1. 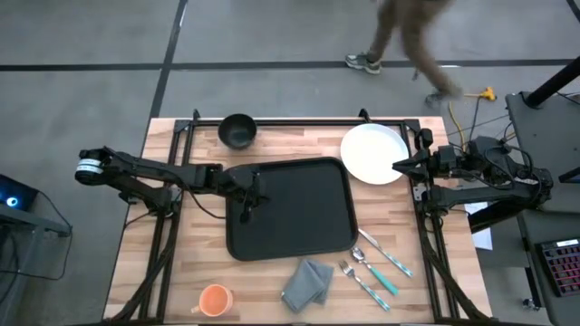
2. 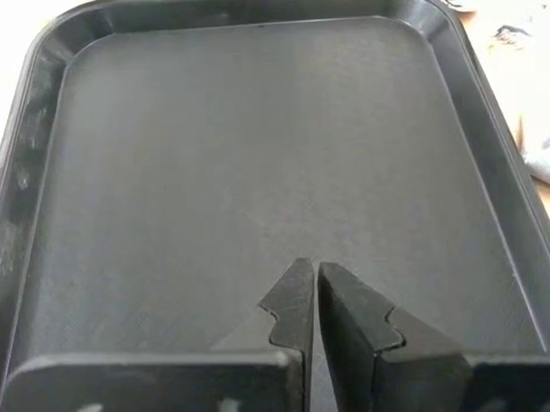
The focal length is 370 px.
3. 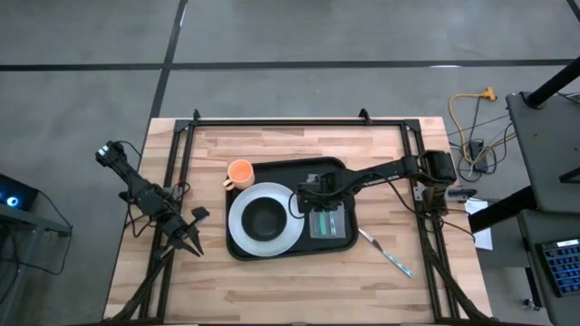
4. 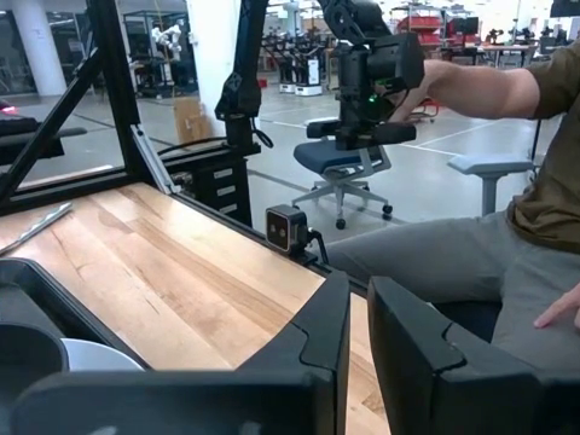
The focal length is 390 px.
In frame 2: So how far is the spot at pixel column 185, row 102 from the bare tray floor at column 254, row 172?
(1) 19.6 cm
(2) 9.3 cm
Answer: (2) 9.3 cm
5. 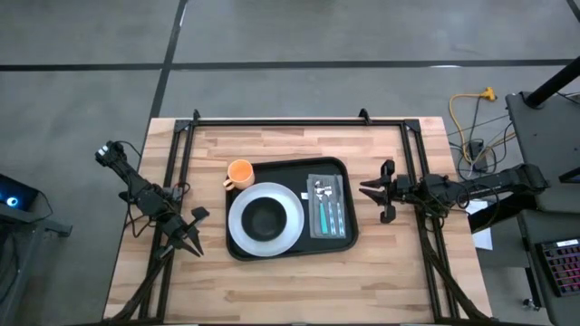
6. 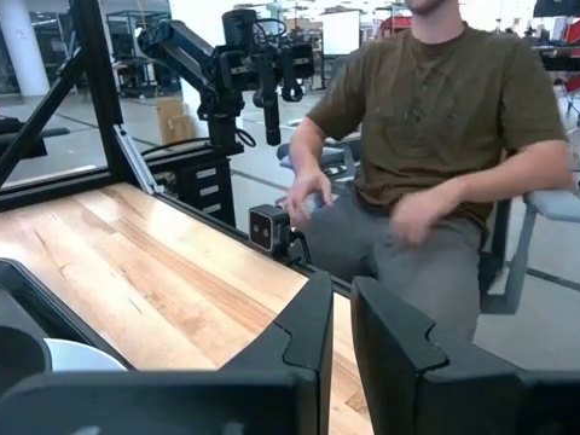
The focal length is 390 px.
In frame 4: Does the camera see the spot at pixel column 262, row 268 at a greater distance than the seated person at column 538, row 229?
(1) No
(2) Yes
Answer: (1) No
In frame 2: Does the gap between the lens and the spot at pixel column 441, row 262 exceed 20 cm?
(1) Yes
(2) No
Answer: (1) Yes
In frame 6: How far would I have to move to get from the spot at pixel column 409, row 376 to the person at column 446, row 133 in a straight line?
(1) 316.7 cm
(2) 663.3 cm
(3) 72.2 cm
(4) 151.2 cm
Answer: (3) 72.2 cm
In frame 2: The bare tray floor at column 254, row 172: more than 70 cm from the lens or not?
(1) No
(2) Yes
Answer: (1) No
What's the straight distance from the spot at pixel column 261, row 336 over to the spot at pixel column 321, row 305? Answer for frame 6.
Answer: 1.9 cm.
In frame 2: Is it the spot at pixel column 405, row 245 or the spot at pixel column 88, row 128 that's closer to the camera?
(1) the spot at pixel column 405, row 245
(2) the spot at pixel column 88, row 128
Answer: (1) the spot at pixel column 405, row 245
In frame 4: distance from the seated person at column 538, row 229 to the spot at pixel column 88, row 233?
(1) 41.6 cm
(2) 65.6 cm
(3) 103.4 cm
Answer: (2) 65.6 cm
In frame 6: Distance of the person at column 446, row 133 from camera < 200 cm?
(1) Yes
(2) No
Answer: (1) Yes
